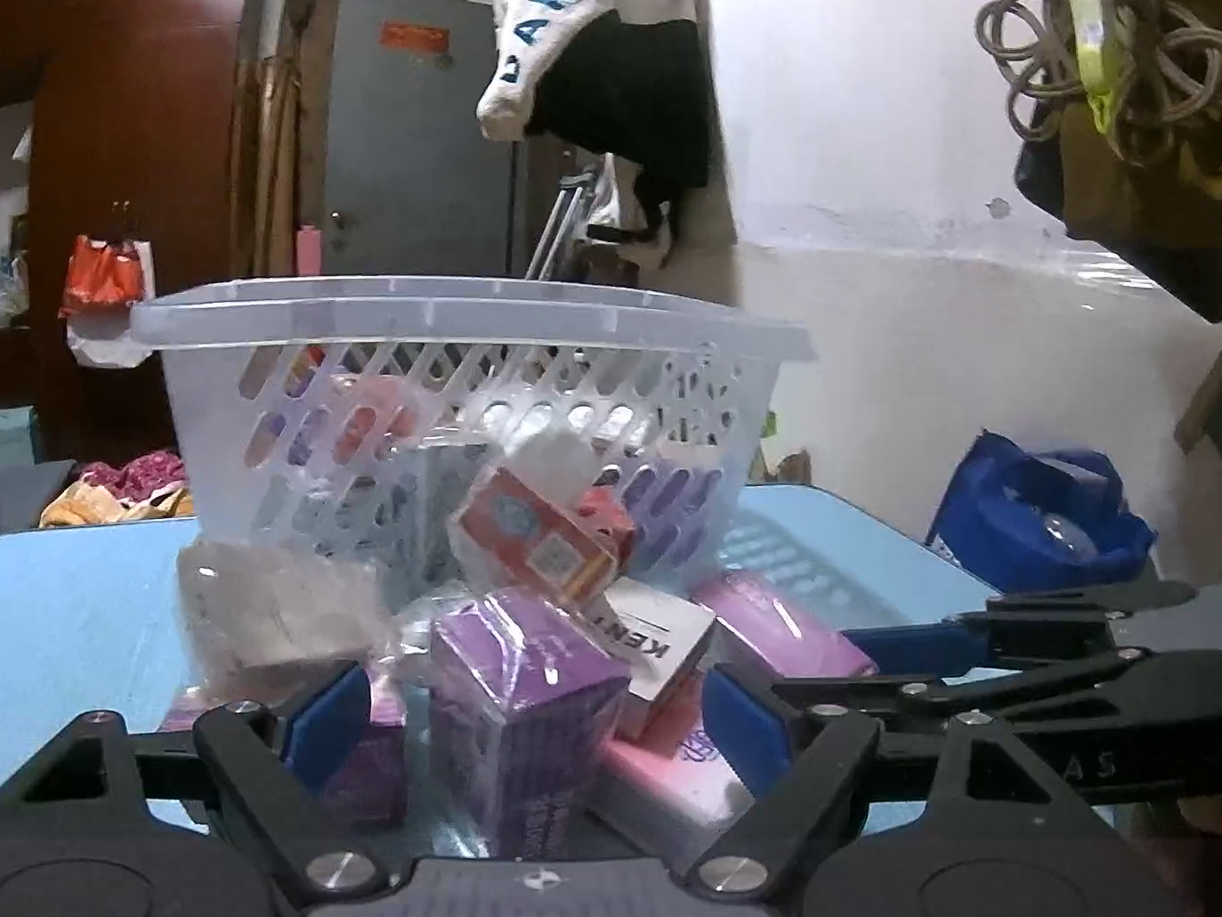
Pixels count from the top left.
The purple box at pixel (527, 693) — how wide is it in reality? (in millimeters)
about 43 millimeters
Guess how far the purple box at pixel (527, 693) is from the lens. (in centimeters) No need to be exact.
about 13 centimeters
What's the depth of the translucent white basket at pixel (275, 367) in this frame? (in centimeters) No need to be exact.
about 21 centimeters
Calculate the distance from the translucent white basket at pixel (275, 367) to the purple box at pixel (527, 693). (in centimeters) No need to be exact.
about 15 centimeters
